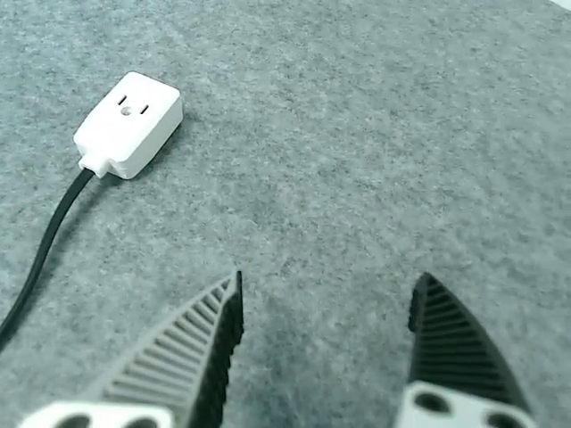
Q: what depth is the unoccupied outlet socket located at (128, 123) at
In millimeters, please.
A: Approx. 182 millimeters
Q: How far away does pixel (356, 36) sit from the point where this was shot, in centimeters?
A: Approx. 28 centimeters
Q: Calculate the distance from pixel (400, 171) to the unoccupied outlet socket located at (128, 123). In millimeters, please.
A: Approx. 141 millimeters
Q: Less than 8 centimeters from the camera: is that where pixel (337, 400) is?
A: Nope
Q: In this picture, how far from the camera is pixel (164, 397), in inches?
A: Approx. 3 inches
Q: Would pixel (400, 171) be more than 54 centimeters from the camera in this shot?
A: Nope
